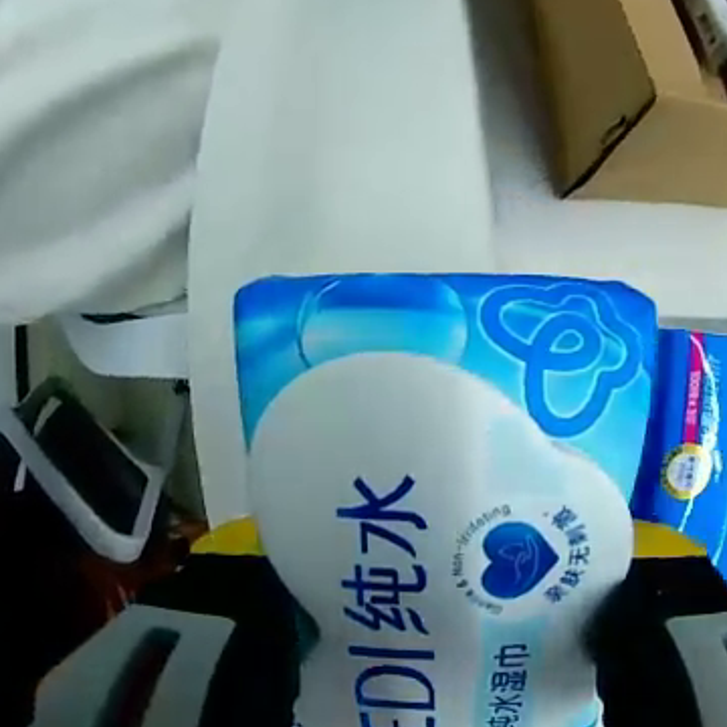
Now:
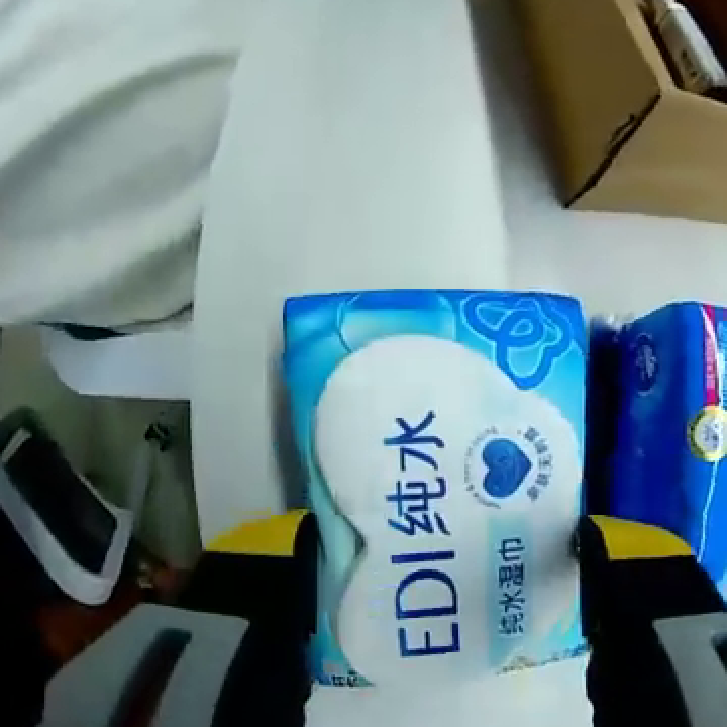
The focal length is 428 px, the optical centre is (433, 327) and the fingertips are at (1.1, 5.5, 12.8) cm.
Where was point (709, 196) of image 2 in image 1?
[722, 191]
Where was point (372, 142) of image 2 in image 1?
[354, 129]
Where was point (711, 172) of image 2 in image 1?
[723, 170]
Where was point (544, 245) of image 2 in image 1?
[537, 238]
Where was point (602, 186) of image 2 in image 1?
[597, 182]
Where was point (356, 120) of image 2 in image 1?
[338, 105]
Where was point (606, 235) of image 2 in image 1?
[610, 224]
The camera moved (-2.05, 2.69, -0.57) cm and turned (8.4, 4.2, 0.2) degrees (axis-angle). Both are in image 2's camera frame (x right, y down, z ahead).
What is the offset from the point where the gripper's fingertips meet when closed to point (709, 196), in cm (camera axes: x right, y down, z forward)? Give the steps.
Same point in image 1: (722, 191)
Lens distortion: significant, but it mostly cancels in the depth
Without the rotation = (722, 191) rotated by (-8.4, -4.2, -0.2) degrees = (669, 261)
Shift in y = 261 − 196 = 65 px
Pixels from centre = 261 − 327 = -66 px
Depth = (focal length × move down − pixels from centre × move ahead) / shift = (428 × 2.69 − (-66) × (-0.57)) / 65 = (1151.32 − 37.62) / 65 = 1113.7 / 65 = 17.1 cm
Right of the camera ≈ 13.6 cm
Down from the camera ≈ -6.4 cm
Offset = (right, down, depth) − fingertips = (13.6, -6.4, 17.1) − (1.1, 5.5, 12.8) = (12.5, -11.9, 4.3) cm
Between the fingers? no
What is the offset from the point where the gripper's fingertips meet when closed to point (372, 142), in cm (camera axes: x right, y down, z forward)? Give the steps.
Same point in image 1: (354, 129)
Lens distortion: significant, but it mostly cancels in the depth
Without the rotation = (354, 129) rotated by (-8.4, -4.2, -0.2) degrees = (326, 199)
Shift in y = 199 − 142 = 57 px
Pixels from centre = 199 − 327 = -128 px
Depth = (focal length × move down − pixels from centre × move ahead) / shift = (428 × 2.69 − (-128) × (-0.57)) / 57 = (1151.32 − 72.96) / 57 = 1078.36 / 57 = 18.9 cm
Right of the camera ≈ -2.9 cm
Down from the camera ≈ -8.9 cm
Offset = (right, down, depth) − fingertips = (-2.9, -8.9, 18.9) − (1.1, 5.5, 12.8) = (-4.0, -14.4, 6.1) cm
Between the fingers? no
